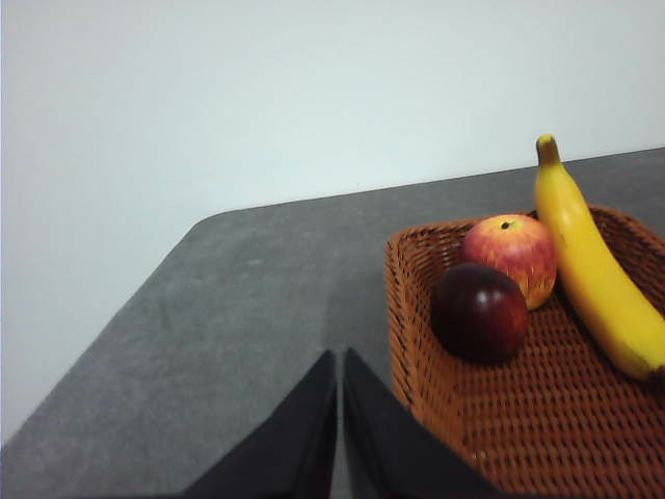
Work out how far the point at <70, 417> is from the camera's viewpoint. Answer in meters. 0.358 meters
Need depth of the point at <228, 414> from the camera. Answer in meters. 0.333 meters
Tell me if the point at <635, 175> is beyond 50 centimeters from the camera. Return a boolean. true
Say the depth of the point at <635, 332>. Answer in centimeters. 27.7 centimeters
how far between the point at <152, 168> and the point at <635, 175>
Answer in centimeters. 67.4 centimeters
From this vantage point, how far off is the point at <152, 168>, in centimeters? 71.4 centimeters
